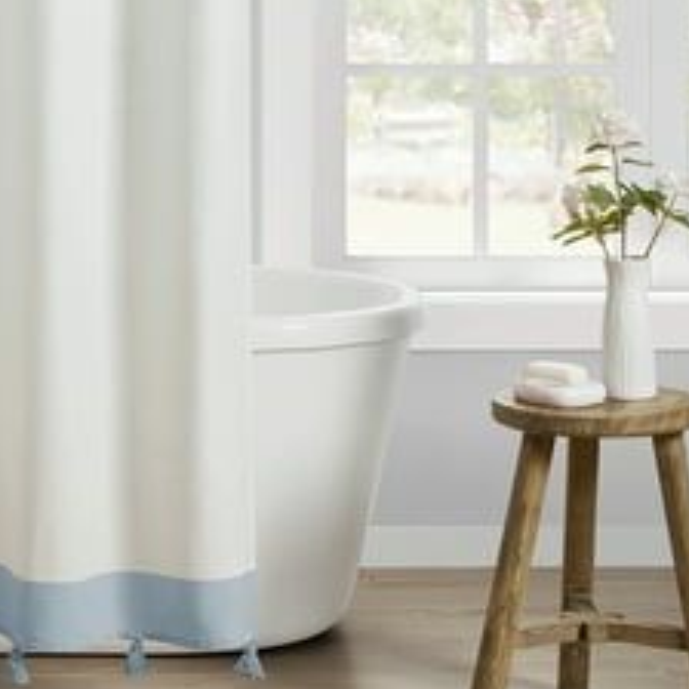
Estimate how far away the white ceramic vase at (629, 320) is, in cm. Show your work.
Opposite edges: (630, 257), (629, 401)
Physical size ≈ 22.1 cm
Apparent size = √((630 - 629)² + (401 - 257)²) = 144 px
Focal length ≈ 2290 px
Depth = focal length · physical size / apparent size = 2290 · 22.1 / 144 = 351.5 cm
